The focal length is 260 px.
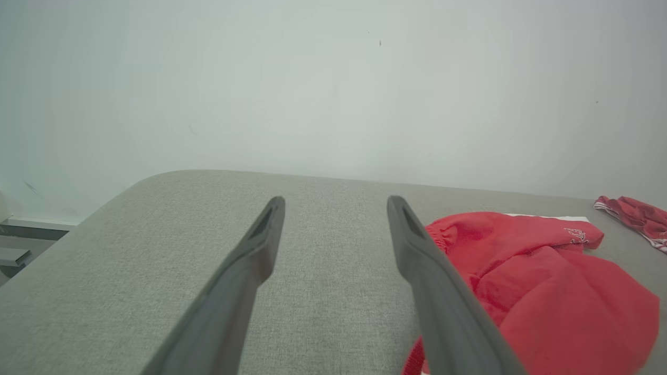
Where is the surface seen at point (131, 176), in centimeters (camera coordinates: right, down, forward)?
(-52.0, -3.0, 63.8)

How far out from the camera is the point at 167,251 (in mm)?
271

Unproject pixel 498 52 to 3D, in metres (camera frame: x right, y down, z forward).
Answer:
(0.370, -0.303, 0.565)

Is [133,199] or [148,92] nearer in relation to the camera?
[133,199]

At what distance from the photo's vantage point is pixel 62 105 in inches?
21.98

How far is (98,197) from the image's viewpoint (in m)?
0.657

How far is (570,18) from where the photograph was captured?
53.8 cm

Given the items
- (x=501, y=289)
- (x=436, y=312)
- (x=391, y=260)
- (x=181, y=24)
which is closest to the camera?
(x=436, y=312)

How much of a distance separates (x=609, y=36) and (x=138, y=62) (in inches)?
41.81

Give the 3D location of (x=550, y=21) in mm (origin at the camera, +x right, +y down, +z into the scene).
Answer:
(474, -365, 540)

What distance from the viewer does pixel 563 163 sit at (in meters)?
0.685

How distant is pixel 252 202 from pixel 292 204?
0.060 m

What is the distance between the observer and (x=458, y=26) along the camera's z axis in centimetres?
54.1

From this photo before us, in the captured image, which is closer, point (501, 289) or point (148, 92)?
point (501, 289)

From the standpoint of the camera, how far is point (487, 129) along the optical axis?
637 millimetres

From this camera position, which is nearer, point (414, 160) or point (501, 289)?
point (501, 289)

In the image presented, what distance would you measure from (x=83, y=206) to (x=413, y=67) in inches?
36.52

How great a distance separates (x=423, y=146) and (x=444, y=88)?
138 millimetres

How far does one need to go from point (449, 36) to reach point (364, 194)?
0.409 meters

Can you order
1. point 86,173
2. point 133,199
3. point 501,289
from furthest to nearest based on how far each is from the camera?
point 86,173 > point 133,199 > point 501,289

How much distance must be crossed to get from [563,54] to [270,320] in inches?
31.78

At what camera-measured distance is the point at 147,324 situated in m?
0.199

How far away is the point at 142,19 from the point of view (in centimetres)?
50.5
